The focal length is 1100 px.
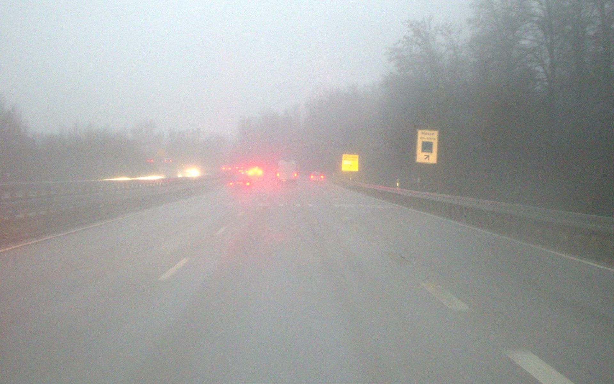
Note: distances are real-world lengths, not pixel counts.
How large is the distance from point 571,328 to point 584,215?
25.5 m

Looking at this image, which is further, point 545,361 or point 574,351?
point 574,351

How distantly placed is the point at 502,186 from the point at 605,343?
5192 centimetres

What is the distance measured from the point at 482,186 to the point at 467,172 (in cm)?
117

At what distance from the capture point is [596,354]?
9476 mm

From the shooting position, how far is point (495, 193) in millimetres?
61270

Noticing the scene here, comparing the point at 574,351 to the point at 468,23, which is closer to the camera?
the point at 574,351

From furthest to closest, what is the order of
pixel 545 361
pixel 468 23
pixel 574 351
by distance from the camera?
pixel 468 23, pixel 574 351, pixel 545 361

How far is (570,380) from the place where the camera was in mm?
8150

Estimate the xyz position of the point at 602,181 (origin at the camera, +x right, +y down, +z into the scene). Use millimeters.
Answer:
(9293, -203, 34245)

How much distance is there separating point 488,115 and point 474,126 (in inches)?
37.8

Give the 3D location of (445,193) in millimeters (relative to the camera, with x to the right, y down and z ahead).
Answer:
(7949, 316, 61755)

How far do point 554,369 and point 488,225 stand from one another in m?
53.5

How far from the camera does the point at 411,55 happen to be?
2422 inches

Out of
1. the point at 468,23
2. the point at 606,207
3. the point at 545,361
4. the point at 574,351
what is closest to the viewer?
the point at 545,361

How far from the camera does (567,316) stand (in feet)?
39.9

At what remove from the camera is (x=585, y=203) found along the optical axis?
36.4 m

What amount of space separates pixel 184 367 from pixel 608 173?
2754cm

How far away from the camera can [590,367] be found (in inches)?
346

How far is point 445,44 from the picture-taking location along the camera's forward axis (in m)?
61.3

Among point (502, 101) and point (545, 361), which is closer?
point (545, 361)

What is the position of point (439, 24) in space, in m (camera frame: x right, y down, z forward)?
(7.51, -9.08, 61.11)

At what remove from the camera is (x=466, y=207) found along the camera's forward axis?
61.6 meters
